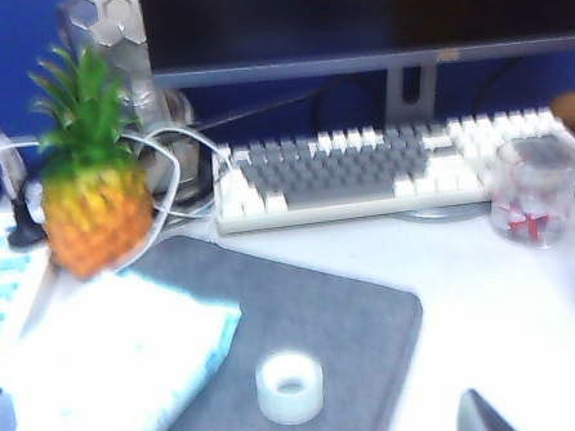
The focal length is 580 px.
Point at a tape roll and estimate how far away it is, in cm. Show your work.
Position in the image: (292, 387)
Edge pixels: (289, 350), (289, 425)
Size in pixels = 425 − 350 = 75 px
Actual size ≈ 5.0 cm
Depth = focal length × actual size ÷ size in pixels = 580 × 5.0 ÷ 75 = 38.7 cm
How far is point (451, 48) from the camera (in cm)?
61.8
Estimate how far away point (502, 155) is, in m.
0.620
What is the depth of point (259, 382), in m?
0.392
